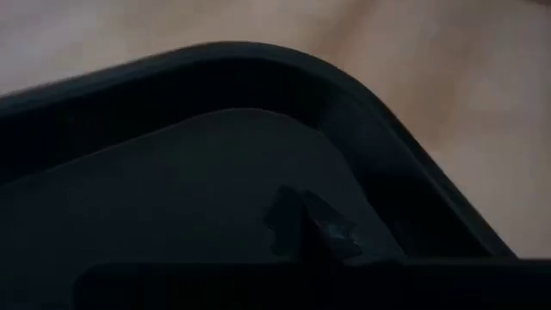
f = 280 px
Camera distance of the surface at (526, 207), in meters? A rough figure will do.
0.12
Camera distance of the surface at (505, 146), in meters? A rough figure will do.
0.13
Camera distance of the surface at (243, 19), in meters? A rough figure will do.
0.14
